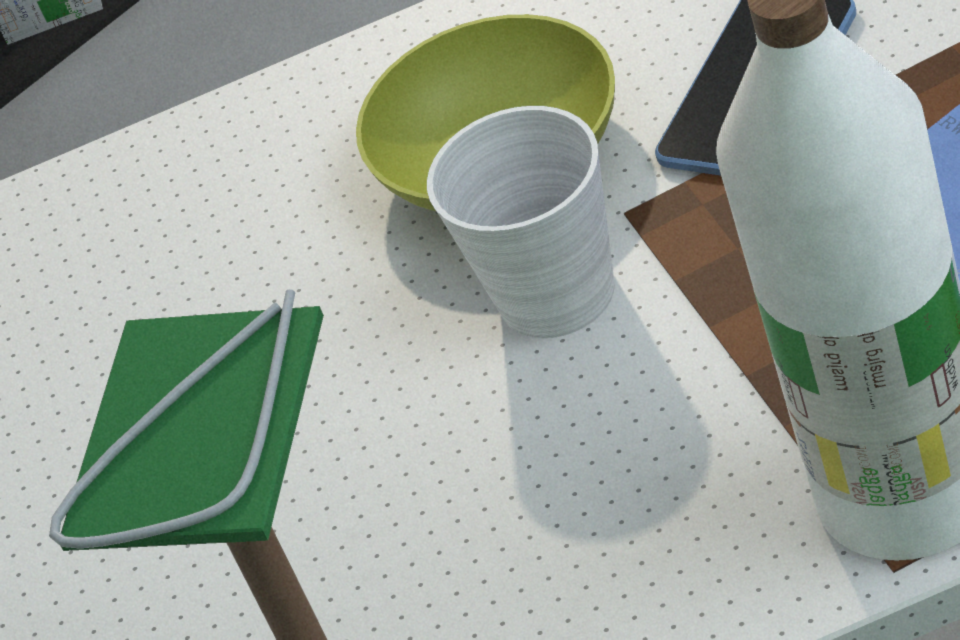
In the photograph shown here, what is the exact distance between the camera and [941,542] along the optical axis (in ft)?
4.405

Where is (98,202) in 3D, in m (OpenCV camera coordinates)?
(-0.221, -0.068, 1.682)

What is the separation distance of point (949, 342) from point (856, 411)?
0.166 feet

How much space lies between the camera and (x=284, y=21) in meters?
2.755

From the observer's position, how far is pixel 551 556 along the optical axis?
1410mm

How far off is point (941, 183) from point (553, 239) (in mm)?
209

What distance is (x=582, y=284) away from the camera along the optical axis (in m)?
1.485

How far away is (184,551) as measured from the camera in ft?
4.842

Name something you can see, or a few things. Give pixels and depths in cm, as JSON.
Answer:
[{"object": "bowl", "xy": [476, 88], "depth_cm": 164.6}, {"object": "cup", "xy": [518, 184], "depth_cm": 152.2}]

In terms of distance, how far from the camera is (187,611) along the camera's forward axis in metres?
1.447

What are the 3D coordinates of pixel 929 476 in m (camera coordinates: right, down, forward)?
(0.202, 0.070, 1.310)

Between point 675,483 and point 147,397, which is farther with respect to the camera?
point 675,483

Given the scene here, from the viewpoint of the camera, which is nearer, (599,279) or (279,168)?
(599,279)

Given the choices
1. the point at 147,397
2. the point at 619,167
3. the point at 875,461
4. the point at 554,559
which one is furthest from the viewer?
the point at 619,167

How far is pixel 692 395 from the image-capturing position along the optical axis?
4.781 feet

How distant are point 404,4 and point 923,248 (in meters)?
1.545

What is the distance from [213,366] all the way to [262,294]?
15.09 inches

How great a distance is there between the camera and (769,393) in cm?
144.2
